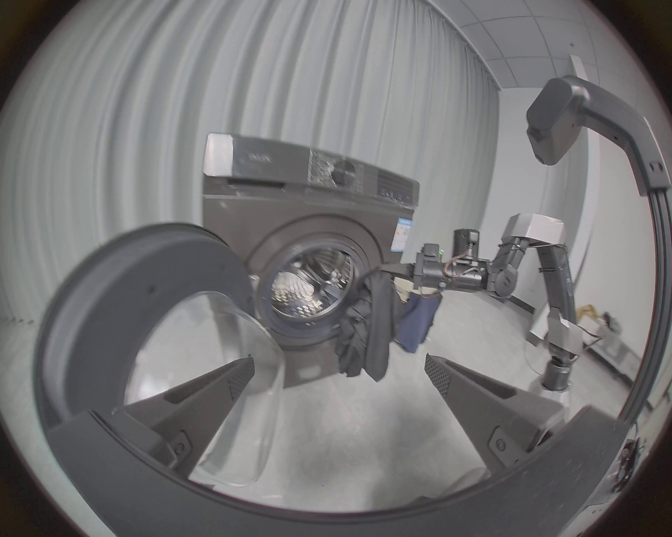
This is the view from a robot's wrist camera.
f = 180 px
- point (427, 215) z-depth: 138.8 cm
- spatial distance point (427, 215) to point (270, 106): 133.8 cm
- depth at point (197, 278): 18.2 cm
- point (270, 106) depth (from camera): 60.8 cm
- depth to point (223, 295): 25.3 cm
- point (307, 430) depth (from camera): 50.7 cm
